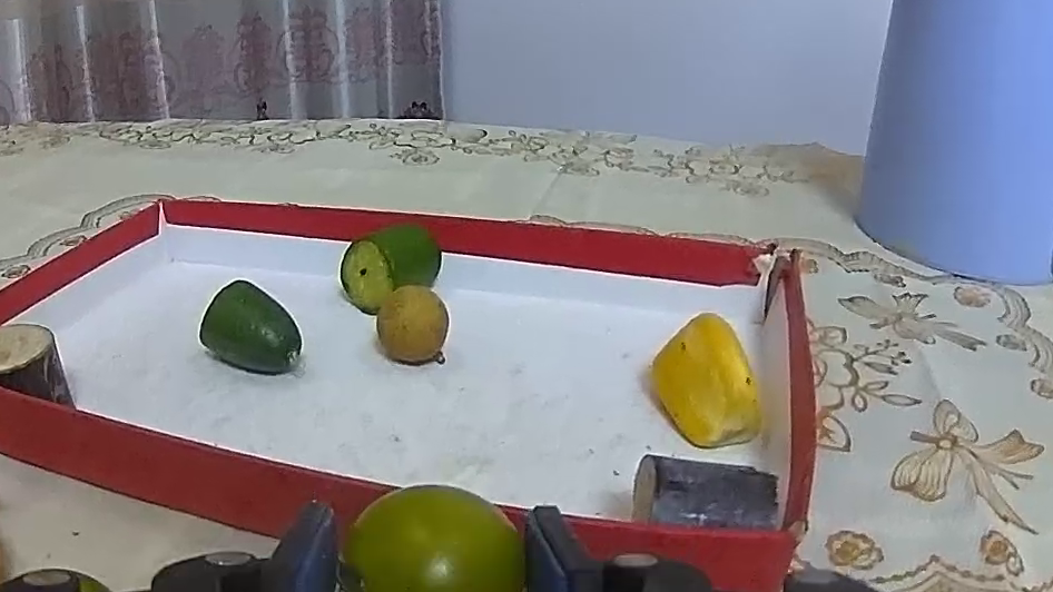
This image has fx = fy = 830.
(1) To list the green fruit at 432,556 ahead of the yellow fruit at 705,381 when naming things across the image from one edge to the other, which edge, right or left, do you begin at?
Solution: left
(2) In a horizontally flipped copy of this photo, which side of the yellow fruit at 705,381 would the green fruit at 432,556 be on: right or left?
Solution: right
(3) Does the part of the red tray at 246,491 fall inside the left half of the frame?
Solution: yes
(4) If a grayscale depth render shows close things white and distant things black, which would be whiter, the green fruit at 432,556 or the yellow fruit at 705,381?
Solution: the green fruit
